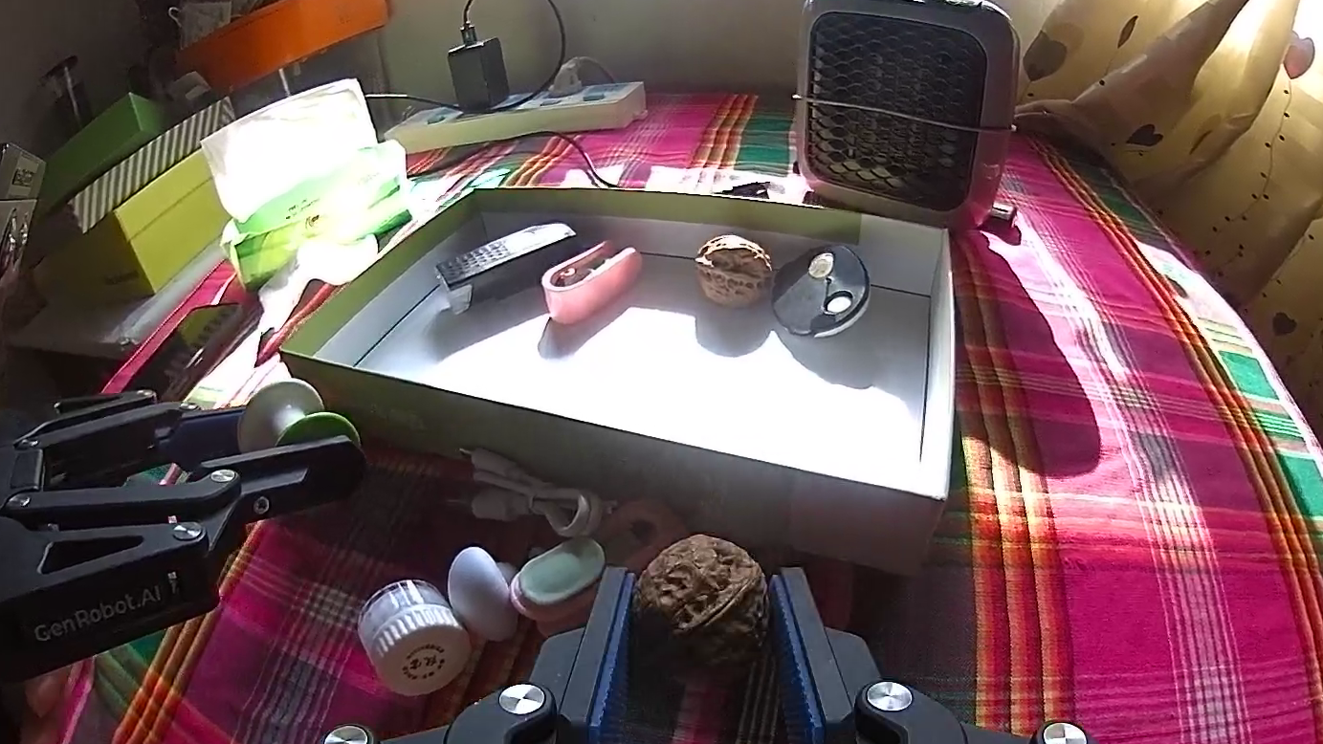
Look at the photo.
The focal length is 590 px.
Operator: Which way does the spool have to go in the picture to reach the brown walnut? Up or down?
Robot: down
Operator: Hey, the place where the spool at (296, 414) is: how would the pink case at (559, 586) have to move to get there, in the camera's left/right, up/down and forward/back? Give it in centimeters. Count right and up and forward as positive.
Robot: (-9.1, 4.3, 1.5)
Operator: When the spool is moved to the brown walnut, does it go right or left in the photo?
Robot: right
Operator: Please say whether the brown walnut is too wide for gripper fingers that open to 1 centimetre. Yes or no?
Robot: Yes.
Operator: If the spool is the reference, is the brown walnut closer to the camera or farther away?
Robot: closer
